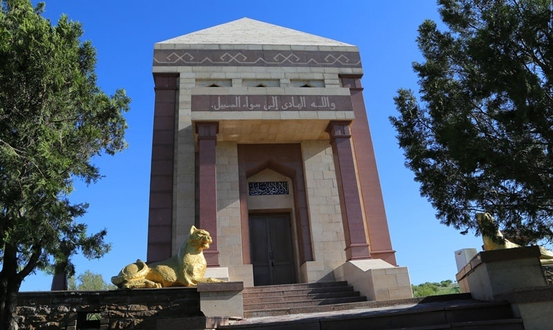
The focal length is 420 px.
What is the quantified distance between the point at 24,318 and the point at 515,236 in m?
7.79

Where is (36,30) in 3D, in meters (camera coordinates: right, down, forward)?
(-3.62, -2.05, 6.37)

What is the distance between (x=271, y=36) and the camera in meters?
15.7

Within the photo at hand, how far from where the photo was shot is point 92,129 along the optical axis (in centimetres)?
703

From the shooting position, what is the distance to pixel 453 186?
252 inches

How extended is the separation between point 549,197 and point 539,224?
20.3 inches

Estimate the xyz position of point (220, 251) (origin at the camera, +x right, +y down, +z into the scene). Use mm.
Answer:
(-1528, 2383, 11562)

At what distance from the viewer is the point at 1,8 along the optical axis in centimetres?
694

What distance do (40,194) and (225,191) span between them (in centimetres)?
636

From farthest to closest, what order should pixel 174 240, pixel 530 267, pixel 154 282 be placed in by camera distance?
pixel 174 240 > pixel 154 282 > pixel 530 267

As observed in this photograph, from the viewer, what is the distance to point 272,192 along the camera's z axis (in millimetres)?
13211

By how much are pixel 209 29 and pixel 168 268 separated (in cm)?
1103

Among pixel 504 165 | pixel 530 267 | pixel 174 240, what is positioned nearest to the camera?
pixel 504 165

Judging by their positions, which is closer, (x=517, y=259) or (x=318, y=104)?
(x=517, y=259)

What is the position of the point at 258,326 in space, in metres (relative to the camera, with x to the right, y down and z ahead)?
(-0.24, 2.17, 5.67)

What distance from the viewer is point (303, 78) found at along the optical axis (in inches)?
553

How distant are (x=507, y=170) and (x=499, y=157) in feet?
0.62

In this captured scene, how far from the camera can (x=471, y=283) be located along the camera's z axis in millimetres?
7461

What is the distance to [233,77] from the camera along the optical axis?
13766mm

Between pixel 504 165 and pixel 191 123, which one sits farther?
pixel 191 123

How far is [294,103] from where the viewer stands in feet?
39.7

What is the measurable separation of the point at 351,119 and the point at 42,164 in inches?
322
